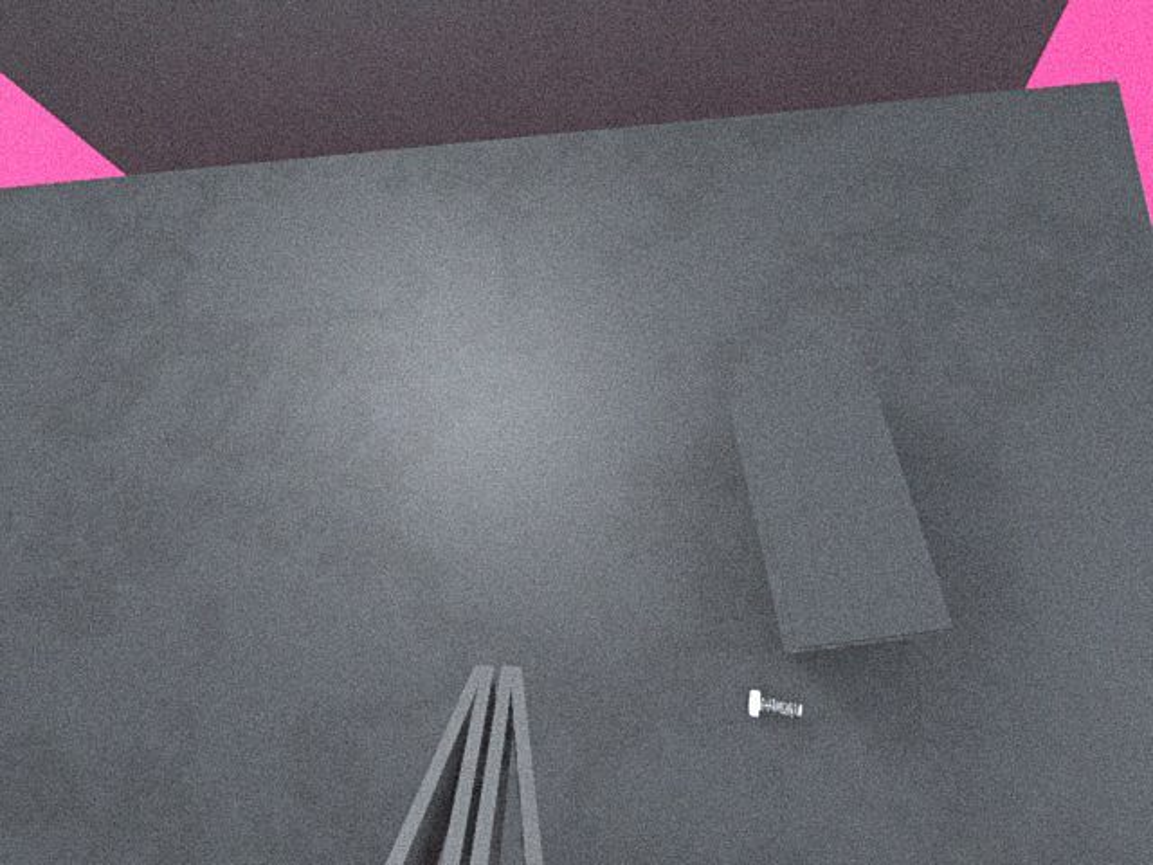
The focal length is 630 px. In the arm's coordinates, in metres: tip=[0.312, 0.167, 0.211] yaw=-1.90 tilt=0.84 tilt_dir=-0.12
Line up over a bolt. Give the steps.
Bolt: at (771, 705)
Spot straight below the gripper: (669, 677)
Error right in the image ~ 0.048 m
Error up in the image ~ -0.012 m
Image right, in the arm's axes = (cos(yaw), sin(yaw)) = (cos(-1.90), sin(-1.90)) = (-0.323, -0.946)
Image up, in the arm's axes = (-sin(yaw), cos(yaw)) = (0.946, -0.323)
Move = error right * image right + error up * image up = 0.048 * (-0.323, -0.946) + (-0.012) * (0.946, -0.323) = (-0.027, -0.042) m
New position = tip + move = (0.312, 0.167) + (-0.027, -0.042) = (0.285, 0.125) m
Distance to move = sqrt((-0.027)**2 + (-0.042)**2) = 0.050 m
Already lined up (within 0.02 m)? 0.050 >= 0.02, so no
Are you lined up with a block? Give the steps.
Block: at (831, 501)
Spot straight below the gripper: (669, 677)
Error right in the image ~ 0.080 m
Error up in the image ~ 0.073 m
Image right, in the arm's axes = (cos(yaw), sin(yaw)) = (cos(-1.90), sin(-1.90)) = (-0.323, -0.946)
Image up, in the arm's axes = (-sin(yaw), cos(yaw)) = (0.946, -0.323)
Move = error right * image right + error up * image up = 0.080 * (-0.323, -0.946) + 0.073 * (0.946, -0.323) = (0.043, -0.099) m
New position = tip + move = (0.312, 0.167) + (0.043, -0.099) = (0.355, 0.068) m
Distance to move = sqrt(0.043**2 + (-0.099)**2) = 0.108 m
Lined up (within 0.02 m)? 0.108 >= 0.02, so no
